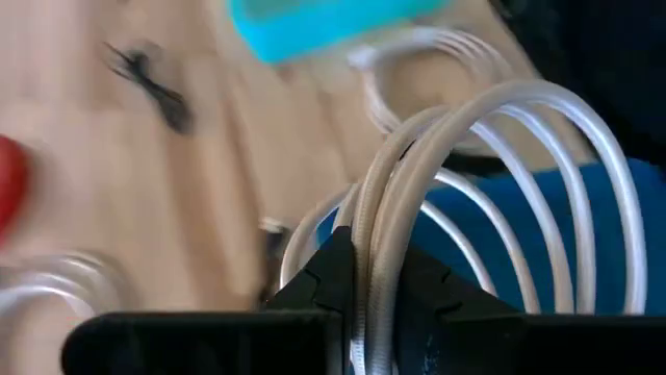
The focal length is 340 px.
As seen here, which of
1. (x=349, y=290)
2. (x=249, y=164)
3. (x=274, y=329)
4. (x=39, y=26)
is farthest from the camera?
(x=39, y=26)

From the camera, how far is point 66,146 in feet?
1.222

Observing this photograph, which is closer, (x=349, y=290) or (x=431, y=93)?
(x=349, y=290)

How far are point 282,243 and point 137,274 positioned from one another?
5.62 inches

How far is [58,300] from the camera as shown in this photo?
31.7cm

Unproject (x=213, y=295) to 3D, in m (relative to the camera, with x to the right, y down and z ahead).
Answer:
(-0.113, 0.098, 0.314)

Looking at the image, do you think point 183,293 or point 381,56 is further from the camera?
point 381,56

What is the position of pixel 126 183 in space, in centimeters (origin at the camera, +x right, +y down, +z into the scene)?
(-22.1, -0.7, 35.4)

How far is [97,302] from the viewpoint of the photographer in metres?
0.315

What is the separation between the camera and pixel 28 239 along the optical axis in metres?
0.338

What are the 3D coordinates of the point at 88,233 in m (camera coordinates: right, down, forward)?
(-0.249, 0.044, 0.337)

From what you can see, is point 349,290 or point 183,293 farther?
point 183,293

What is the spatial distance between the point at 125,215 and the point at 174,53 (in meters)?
0.206

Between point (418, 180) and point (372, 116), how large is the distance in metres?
0.295

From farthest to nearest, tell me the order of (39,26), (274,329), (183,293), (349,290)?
(39,26), (183,293), (349,290), (274,329)

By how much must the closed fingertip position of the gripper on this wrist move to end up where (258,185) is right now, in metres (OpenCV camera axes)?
(-0.089, -0.024, 0.239)

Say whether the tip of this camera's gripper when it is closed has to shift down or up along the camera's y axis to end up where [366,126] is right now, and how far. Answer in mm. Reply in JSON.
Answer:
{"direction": "up", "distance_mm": 88}

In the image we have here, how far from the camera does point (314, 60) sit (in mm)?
398

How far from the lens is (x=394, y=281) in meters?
0.080

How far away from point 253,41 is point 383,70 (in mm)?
147

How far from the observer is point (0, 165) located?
0.352m

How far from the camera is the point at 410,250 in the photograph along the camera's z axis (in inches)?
3.43

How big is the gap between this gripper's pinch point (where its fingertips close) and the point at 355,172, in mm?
243

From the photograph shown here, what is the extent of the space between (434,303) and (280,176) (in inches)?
11.81

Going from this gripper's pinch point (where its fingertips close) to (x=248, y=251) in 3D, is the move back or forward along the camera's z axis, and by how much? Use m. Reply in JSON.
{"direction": "forward", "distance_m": 0.217}

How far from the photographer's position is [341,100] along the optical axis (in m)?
0.378

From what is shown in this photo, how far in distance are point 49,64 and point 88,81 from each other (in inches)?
2.50
